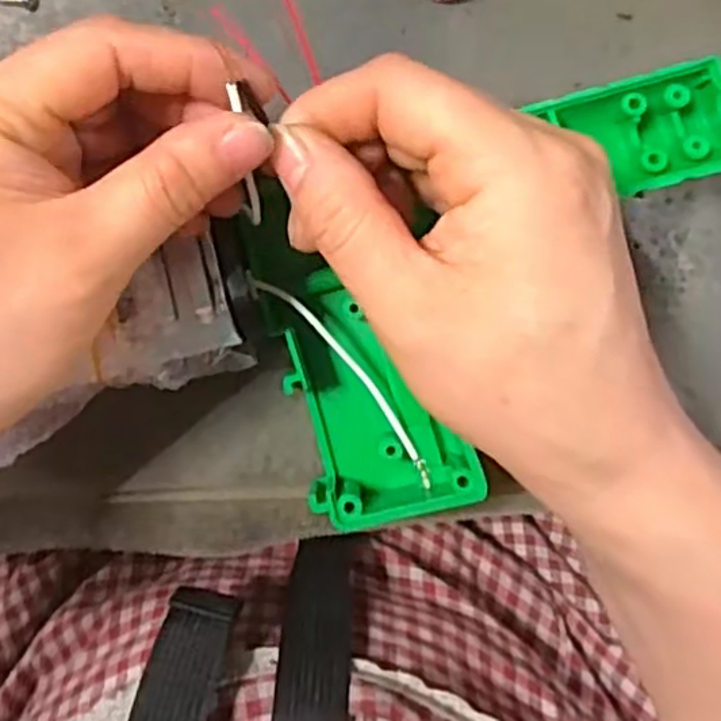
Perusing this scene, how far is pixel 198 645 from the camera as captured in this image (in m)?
0.29

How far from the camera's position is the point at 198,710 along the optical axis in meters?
0.28

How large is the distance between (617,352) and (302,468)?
0.12 m

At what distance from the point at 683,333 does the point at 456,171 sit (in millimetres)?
133

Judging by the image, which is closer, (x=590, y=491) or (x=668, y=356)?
(x=590, y=491)

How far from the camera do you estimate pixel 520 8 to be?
261 millimetres

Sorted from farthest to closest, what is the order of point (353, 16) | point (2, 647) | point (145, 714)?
point (2, 647) > point (145, 714) > point (353, 16)

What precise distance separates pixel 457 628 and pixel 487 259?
224 millimetres

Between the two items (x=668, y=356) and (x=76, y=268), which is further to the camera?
(x=668, y=356)

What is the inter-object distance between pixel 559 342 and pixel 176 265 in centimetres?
11.1

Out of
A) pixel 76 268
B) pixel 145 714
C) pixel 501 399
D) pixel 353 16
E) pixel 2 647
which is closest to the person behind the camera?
pixel 76 268

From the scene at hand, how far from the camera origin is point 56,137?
0.535ft

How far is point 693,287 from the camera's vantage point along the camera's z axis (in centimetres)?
27.5

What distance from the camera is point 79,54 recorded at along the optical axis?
0.15 metres

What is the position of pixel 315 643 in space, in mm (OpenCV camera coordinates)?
(-20, 95, 312)

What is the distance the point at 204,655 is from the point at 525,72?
22.5 cm

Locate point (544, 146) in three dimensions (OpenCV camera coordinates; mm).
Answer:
(38, -47, 168)

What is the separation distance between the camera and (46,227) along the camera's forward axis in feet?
0.52

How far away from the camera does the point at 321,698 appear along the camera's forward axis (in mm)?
297

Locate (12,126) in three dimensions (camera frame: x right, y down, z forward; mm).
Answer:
(-75, -51, 154)

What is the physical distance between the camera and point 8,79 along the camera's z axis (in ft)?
0.50

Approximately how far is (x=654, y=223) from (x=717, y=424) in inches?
2.57
